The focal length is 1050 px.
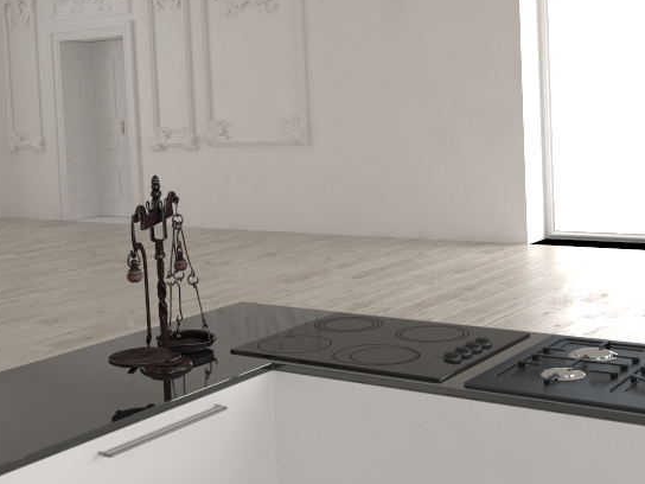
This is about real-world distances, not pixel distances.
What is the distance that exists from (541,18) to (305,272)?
3.59 metres

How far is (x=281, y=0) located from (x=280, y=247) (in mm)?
2869

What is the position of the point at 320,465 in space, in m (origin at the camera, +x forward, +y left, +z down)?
(2.63, 0.00, 0.54)

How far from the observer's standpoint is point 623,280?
827 cm

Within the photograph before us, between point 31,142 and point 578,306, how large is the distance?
9195 millimetres

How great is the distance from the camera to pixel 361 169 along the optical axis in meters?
11.3

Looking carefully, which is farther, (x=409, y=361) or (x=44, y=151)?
(x=44, y=151)

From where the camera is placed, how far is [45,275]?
31.7 feet

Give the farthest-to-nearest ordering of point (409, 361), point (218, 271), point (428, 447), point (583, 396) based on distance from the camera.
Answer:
point (218, 271)
point (409, 361)
point (428, 447)
point (583, 396)

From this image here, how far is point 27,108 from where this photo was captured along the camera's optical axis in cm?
1433

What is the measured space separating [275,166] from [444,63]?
2.46 m

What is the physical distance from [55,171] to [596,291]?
8.49m

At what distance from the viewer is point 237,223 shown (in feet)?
40.8

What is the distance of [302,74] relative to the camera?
11536mm

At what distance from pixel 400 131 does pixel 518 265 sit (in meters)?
2.42

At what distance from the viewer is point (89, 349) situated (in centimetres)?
289

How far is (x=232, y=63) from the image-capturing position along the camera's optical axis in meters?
12.1

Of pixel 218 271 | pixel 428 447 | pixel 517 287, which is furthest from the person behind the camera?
pixel 218 271

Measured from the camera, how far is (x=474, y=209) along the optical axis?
34.8ft

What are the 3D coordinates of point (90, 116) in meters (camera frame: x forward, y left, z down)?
(14.33, 3.20, -1.73)

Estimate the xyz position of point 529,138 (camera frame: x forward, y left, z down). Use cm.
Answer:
(1028, -203, -102)

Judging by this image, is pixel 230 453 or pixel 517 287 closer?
pixel 230 453

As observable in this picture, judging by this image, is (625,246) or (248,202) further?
(248,202)
